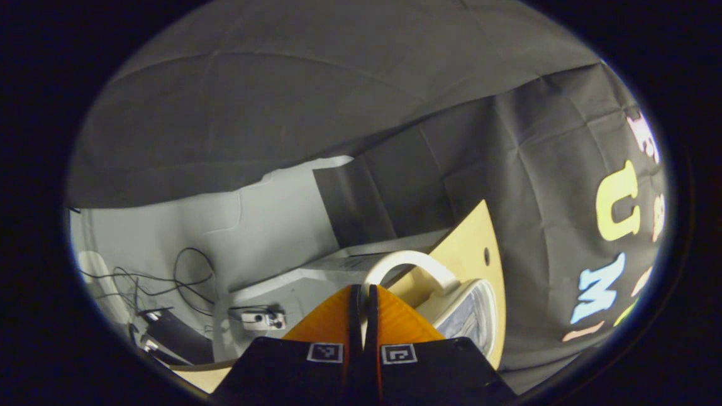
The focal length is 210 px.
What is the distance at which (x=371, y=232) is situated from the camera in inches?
52.17

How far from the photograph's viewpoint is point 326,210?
123.1 centimetres

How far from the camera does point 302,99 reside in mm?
487

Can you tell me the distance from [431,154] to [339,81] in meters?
0.702

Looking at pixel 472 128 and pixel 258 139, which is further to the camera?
pixel 472 128

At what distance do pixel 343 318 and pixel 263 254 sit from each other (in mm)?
924

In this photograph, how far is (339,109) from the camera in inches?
23.43

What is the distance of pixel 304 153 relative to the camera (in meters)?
0.817

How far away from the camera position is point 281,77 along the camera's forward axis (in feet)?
1.200

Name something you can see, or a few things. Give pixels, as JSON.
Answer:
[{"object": "handle", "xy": [410, 257]}]

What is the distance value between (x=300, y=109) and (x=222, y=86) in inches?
10.56

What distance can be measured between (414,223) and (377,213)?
0.838 feet

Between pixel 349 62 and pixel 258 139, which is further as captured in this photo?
pixel 258 139

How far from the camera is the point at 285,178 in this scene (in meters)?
1.128

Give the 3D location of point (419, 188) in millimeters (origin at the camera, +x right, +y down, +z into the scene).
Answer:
(332, -96, 1101)

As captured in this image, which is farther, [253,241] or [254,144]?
[253,241]

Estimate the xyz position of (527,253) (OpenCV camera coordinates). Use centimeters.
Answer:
(74.3, 25.3, 64.1)

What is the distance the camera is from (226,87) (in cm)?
30.5
